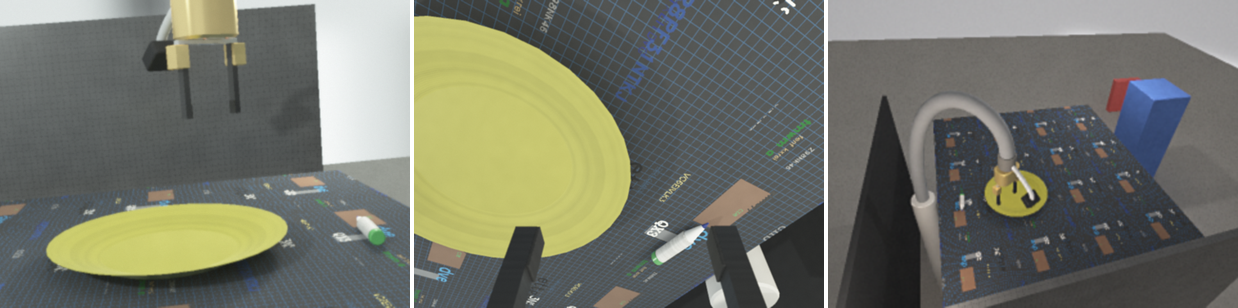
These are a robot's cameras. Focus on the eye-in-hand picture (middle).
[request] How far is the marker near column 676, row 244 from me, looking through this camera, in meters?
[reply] 0.326 m.
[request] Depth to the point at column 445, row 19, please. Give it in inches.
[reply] 6.9 in.
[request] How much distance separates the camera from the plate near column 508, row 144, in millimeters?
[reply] 255 mm.
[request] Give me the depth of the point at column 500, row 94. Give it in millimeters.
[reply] 225 mm.
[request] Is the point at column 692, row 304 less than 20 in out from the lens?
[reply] No.
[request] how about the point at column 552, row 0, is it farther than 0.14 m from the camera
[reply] Yes.
